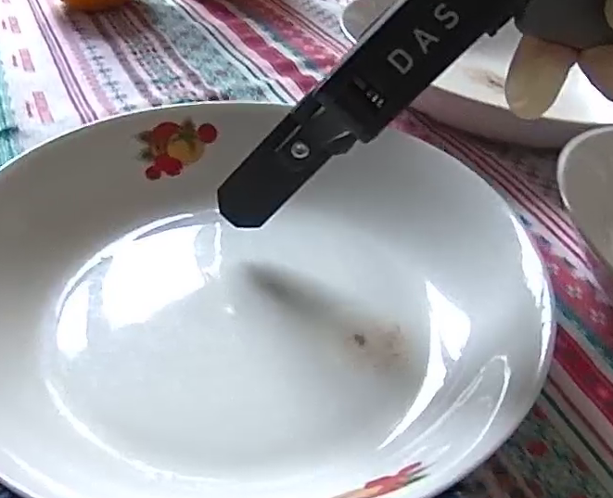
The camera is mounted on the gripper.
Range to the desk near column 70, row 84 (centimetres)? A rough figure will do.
~36 cm
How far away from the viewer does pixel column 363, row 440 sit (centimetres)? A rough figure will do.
~17 cm
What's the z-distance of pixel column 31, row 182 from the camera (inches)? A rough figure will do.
~8 in
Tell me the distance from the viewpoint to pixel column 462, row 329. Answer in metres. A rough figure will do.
~0.20 m
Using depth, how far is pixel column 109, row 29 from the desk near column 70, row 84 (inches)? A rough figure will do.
~3 in
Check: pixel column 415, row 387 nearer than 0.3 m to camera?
Yes
